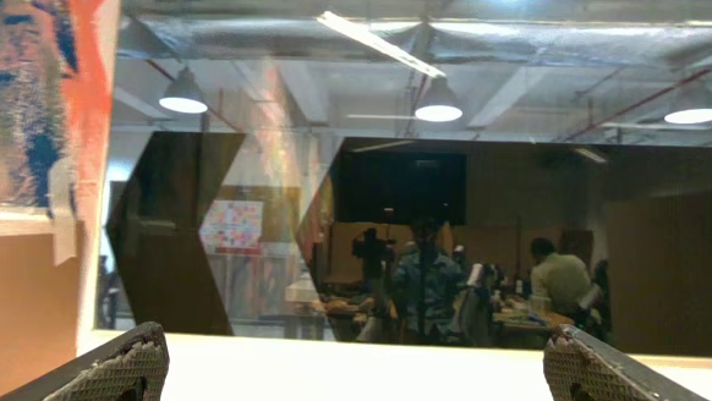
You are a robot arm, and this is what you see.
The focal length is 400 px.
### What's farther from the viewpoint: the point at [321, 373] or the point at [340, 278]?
point at [340, 278]

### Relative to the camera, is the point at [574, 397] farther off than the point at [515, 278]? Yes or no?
no

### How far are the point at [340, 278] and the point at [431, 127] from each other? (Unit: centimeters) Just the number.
37.3

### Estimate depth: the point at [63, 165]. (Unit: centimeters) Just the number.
75.5

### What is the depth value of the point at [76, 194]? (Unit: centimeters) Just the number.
78.9

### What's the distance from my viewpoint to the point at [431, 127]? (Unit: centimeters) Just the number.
85.5

